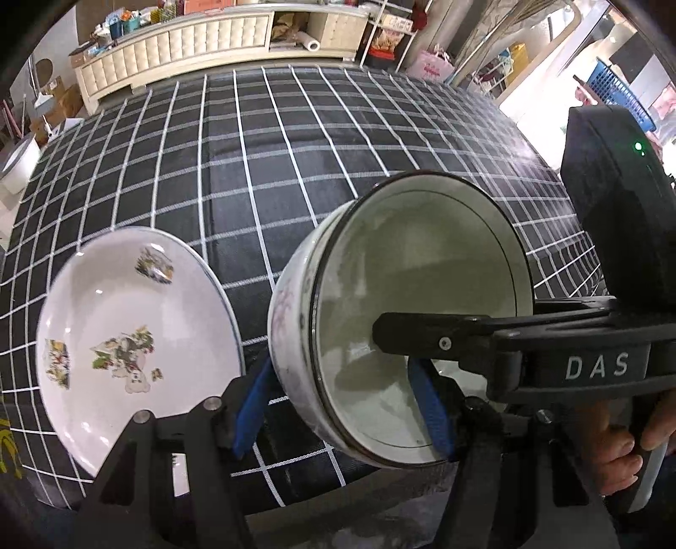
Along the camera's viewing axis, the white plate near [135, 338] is 5.4 inches out.
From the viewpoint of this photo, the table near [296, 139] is 10.6 inches away.
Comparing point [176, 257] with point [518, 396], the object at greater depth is point [176, 257].
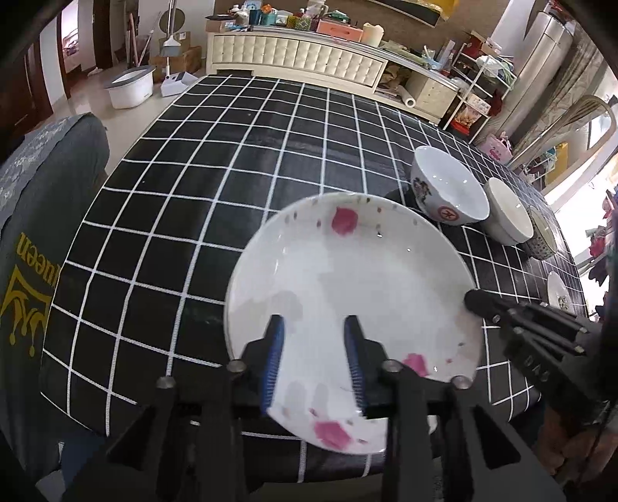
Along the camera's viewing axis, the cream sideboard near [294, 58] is 42.6 inches out.
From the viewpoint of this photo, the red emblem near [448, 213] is 8.5 inches away.
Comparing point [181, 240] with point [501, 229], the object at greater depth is point [501, 229].
